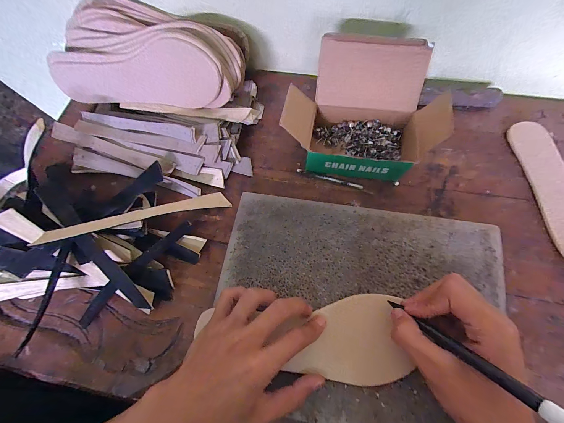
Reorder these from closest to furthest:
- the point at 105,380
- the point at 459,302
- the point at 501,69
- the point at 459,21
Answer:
the point at 459,302, the point at 105,380, the point at 459,21, the point at 501,69

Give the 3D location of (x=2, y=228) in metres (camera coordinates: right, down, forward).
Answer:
(-0.309, 0.018, 0.272)

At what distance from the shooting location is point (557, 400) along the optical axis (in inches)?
9.02

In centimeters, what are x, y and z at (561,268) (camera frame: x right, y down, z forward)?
(30.9, 6.3, 27.0)

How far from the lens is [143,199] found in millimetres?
305

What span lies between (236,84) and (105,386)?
0.37 meters

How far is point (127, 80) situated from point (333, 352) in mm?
410

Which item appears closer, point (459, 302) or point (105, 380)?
point (459, 302)

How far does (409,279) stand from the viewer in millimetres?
262

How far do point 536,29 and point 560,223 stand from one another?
22.5cm

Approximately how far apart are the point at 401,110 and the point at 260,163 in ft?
0.61

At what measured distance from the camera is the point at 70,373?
264 millimetres

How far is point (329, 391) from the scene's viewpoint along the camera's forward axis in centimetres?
23.0

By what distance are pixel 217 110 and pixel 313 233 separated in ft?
0.68

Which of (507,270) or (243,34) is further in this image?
(243,34)

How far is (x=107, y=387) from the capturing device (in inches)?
10.12

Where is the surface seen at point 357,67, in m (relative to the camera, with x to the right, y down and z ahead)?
(0.086, -0.164, 0.279)

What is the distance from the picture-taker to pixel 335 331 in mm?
246

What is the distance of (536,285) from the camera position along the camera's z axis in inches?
10.56

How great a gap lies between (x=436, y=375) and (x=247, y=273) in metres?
0.18

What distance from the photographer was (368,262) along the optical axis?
0.881ft

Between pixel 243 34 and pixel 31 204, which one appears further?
pixel 243 34

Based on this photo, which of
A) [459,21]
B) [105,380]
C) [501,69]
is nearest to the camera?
[105,380]
